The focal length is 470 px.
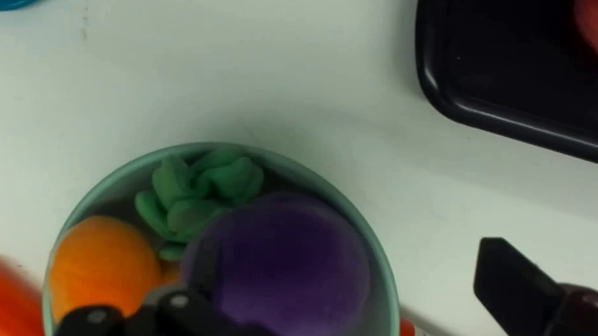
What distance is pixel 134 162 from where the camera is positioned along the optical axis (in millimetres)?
225

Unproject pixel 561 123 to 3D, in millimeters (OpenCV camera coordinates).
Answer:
(139, -24, 268)

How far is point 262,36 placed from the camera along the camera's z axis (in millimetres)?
285

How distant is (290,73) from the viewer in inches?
11.30

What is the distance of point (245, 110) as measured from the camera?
29.0 cm

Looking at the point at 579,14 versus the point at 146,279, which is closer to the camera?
the point at 146,279

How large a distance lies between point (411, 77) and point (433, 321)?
153 millimetres

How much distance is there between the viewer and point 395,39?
0.285 meters

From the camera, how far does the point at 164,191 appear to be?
0.212m

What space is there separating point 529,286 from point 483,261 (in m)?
0.026

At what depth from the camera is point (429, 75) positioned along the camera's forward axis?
10.21 inches

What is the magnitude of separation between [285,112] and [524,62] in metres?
0.134

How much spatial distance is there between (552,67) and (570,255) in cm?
11.3

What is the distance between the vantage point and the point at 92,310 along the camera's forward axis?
10.3 centimetres

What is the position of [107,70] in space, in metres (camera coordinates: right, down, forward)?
(-0.119, -0.060, 0.287)

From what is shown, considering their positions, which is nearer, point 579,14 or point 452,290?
point 579,14

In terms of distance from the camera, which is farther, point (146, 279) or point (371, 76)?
point (371, 76)

